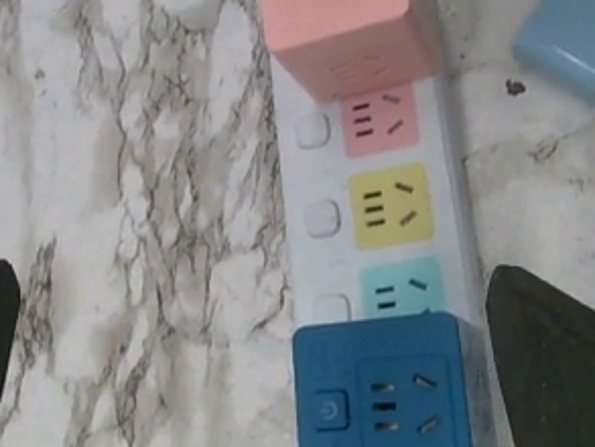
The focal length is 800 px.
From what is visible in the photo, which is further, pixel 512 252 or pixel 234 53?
pixel 234 53

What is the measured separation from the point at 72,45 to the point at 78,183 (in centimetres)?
8.7

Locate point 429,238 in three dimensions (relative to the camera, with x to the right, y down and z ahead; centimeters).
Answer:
(5.5, 0.6, 33.5)

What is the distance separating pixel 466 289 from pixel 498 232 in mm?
43

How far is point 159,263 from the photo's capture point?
0.414 meters

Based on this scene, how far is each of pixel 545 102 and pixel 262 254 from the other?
15.1cm

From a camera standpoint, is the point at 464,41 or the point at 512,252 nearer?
the point at 512,252

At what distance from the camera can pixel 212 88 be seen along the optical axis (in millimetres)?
425

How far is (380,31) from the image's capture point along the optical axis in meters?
0.303

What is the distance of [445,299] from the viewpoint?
1.074 ft

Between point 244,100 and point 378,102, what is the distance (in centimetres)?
8.9

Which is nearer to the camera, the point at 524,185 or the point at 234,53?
the point at 524,185

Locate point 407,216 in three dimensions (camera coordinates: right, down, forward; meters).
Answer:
(0.047, -0.003, 0.340)

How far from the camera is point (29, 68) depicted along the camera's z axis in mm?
476

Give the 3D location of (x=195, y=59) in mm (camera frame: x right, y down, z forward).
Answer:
(-56, -90, 433)

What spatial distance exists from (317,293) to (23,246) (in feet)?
0.632

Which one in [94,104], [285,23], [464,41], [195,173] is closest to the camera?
[285,23]

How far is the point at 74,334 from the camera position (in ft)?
1.390

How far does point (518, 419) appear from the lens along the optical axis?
0.435 feet

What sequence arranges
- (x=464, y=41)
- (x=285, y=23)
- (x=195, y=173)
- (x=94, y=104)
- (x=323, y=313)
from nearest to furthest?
1. (x=285, y=23)
2. (x=323, y=313)
3. (x=464, y=41)
4. (x=195, y=173)
5. (x=94, y=104)

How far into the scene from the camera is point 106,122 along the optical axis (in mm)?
445

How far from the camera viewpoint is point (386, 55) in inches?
12.73
